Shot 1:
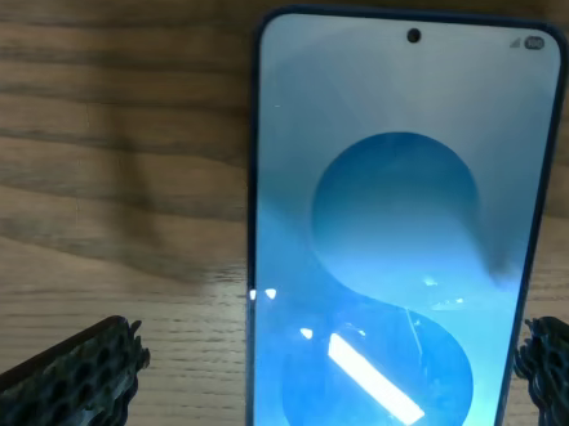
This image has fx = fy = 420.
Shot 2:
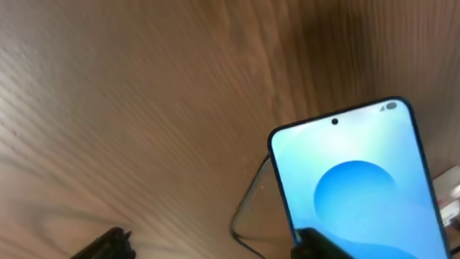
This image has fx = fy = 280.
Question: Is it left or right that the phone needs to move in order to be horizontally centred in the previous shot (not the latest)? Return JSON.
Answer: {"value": "left"}

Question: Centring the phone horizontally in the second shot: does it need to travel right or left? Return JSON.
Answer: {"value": "left"}

